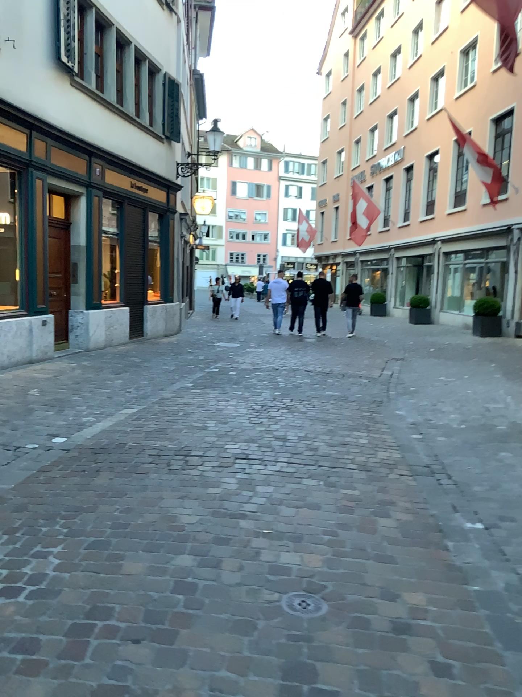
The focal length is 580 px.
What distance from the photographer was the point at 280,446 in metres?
4.51

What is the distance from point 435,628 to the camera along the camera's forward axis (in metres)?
2.21

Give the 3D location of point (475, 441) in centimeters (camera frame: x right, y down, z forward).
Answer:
(184, 85, 492)

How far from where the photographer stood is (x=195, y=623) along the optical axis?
2135mm

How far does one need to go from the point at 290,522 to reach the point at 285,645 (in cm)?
106

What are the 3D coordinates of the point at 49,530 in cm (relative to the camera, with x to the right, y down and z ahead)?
(-106, 96, 291)

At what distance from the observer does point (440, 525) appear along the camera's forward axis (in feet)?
10.4

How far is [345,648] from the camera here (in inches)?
80.3

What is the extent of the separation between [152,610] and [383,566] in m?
1.09

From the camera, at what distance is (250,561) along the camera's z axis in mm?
2637

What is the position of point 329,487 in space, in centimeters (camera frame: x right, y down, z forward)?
(44, 93, 365)

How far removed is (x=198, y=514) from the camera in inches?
123

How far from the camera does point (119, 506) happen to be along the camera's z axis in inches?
127

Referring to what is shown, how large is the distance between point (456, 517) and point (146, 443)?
2321mm

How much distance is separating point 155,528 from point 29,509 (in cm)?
78

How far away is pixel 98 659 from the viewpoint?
1914mm

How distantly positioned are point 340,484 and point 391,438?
1.32 m
